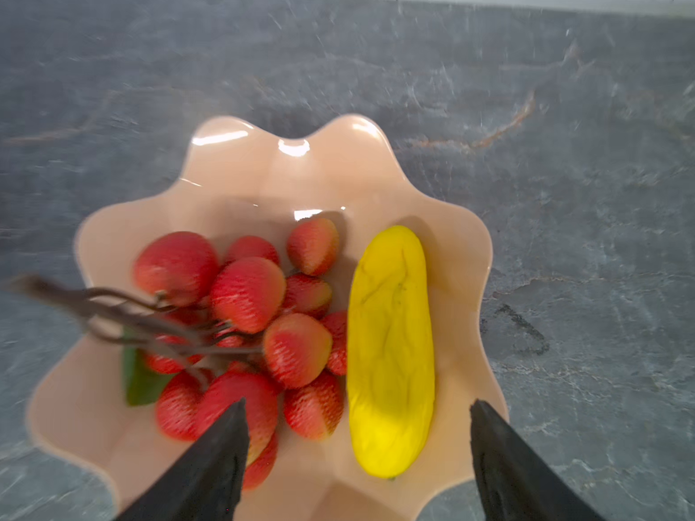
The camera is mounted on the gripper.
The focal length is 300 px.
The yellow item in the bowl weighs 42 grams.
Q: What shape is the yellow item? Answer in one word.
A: Oblong
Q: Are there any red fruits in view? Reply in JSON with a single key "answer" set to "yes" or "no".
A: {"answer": "yes"}
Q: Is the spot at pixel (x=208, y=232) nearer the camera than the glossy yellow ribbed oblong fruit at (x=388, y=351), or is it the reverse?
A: glossy yellow ribbed oblong fruit at (x=388, y=351)
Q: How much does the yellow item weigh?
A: The yellow item weighs 42 grams.
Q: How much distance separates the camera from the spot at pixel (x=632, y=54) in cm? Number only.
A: 25.9
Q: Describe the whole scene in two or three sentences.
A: A peach-coloured bowl with a wavy rim sits on a dark grey, marble-look surface. It holds a bunch of red fruits on a brown stem and one long yellow item. Two dark gripper fingers reach in from the bottom of the view.
